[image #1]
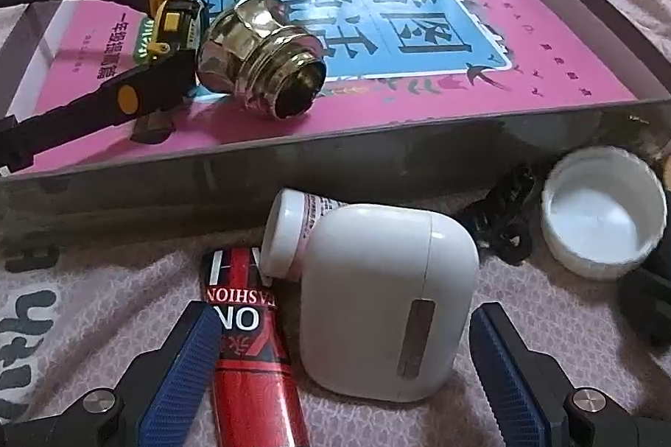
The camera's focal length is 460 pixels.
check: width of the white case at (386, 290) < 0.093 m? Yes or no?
Yes.
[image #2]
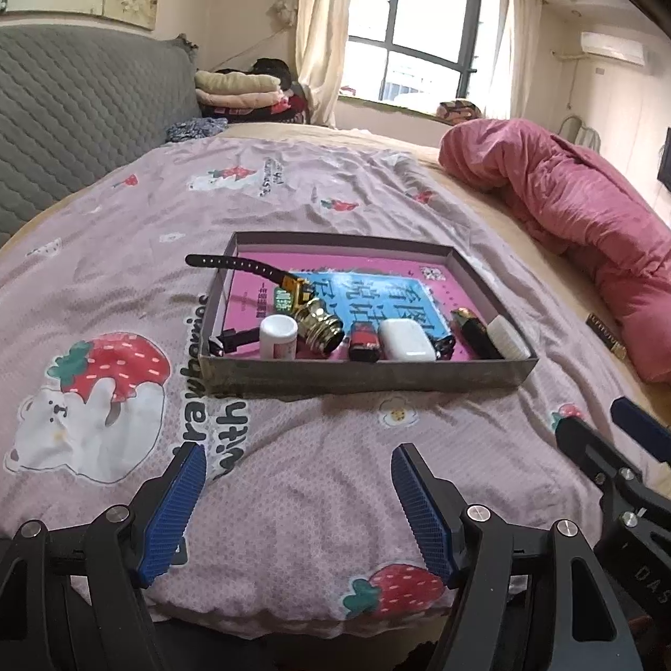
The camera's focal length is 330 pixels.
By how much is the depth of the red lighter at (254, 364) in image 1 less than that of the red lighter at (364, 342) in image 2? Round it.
0.12 m.
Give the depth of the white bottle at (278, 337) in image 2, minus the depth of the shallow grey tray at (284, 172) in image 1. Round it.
0.09 m.
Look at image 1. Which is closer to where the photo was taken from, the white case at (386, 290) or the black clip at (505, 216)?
The white case.
